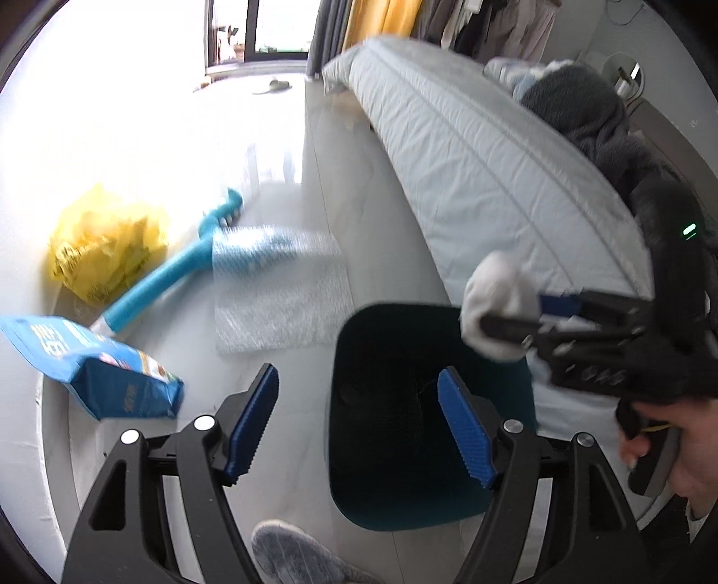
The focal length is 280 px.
the spot at (532, 331) distance from viewpoint ... 13.2 cm
how much farther the spot at (359, 215) is than the spot at (164, 384) ... 34.4 cm
the spot at (209, 509) depth from viewpoint ... 4.0 cm
viewer distance to the spot at (426, 274) ... 66.4 cm
